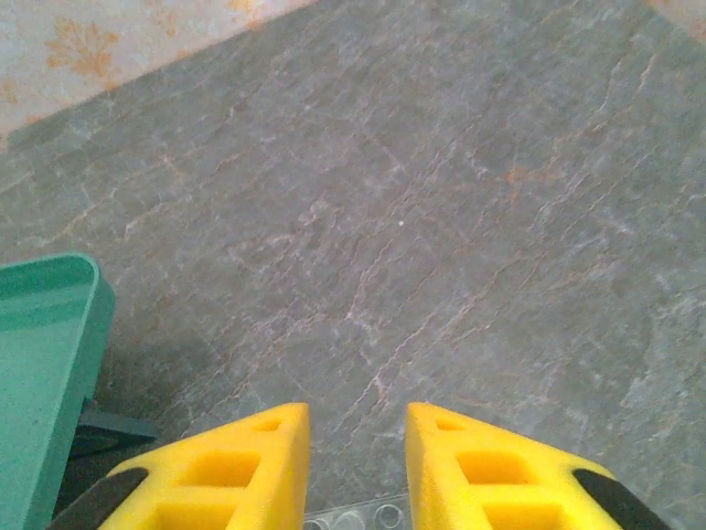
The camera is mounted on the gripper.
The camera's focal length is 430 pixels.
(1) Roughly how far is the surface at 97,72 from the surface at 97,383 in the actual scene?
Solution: 27.0cm
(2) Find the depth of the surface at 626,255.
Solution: 28.0cm
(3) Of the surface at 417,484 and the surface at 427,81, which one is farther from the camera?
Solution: the surface at 427,81
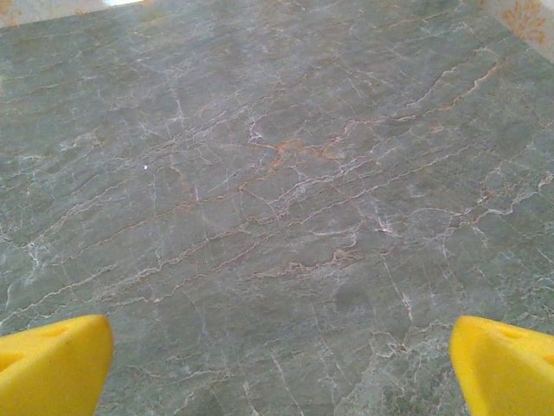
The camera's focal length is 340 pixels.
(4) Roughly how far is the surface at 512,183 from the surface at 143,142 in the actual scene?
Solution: 22.7cm
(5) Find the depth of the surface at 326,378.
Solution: 13.5cm
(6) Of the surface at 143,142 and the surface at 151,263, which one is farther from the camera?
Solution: the surface at 143,142
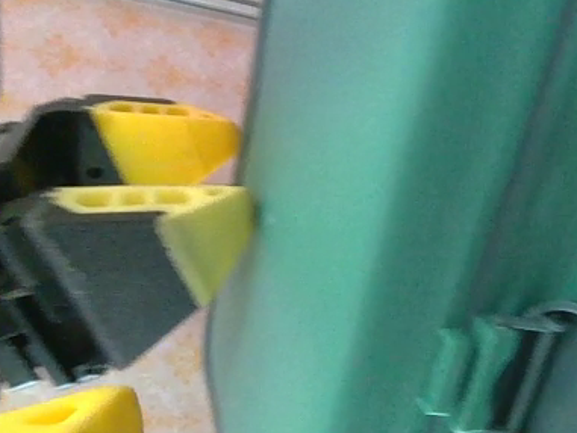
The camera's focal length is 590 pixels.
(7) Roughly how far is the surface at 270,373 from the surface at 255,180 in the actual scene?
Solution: 7.1cm
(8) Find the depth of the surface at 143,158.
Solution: 27.5cm
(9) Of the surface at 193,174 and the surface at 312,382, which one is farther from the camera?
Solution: the surface at 193,174
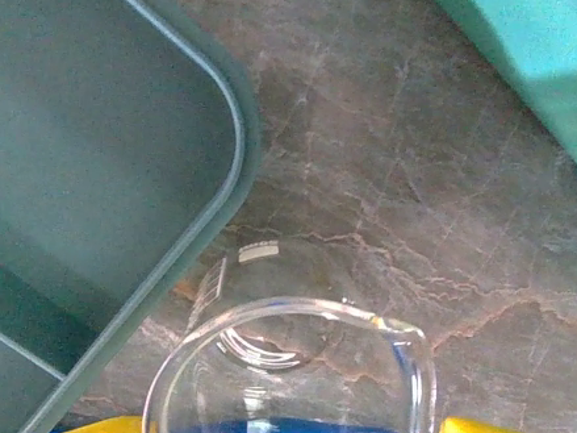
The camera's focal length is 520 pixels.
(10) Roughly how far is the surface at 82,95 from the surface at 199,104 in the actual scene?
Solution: 2.8cm
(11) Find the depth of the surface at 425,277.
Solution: 14.4cm
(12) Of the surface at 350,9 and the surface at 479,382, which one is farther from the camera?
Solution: the surface at 479,382
